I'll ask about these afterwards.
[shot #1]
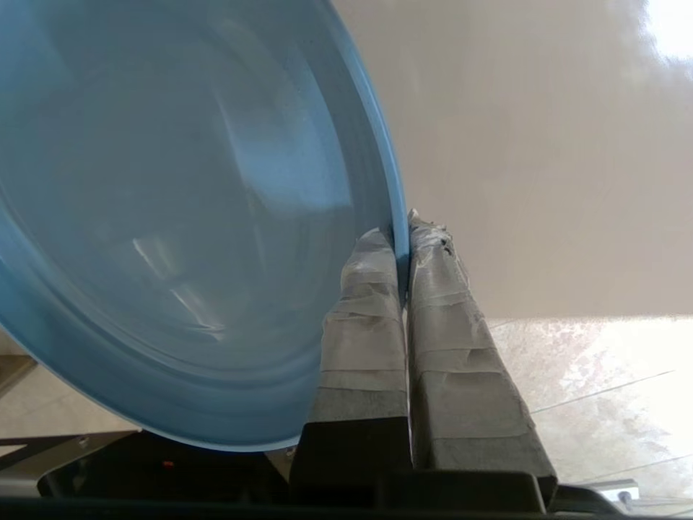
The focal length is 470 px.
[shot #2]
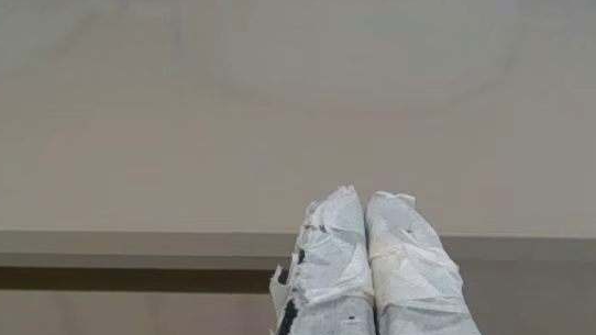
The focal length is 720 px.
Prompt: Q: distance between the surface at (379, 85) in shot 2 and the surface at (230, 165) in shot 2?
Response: Roughly 10.3 centimetres

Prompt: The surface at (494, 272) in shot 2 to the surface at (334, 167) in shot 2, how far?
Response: Roughly 8.5 centimetres

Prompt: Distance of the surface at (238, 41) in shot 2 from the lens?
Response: Roughly 42.4 centimetres

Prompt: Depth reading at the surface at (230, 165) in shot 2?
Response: Roughly 33.3 centimetres

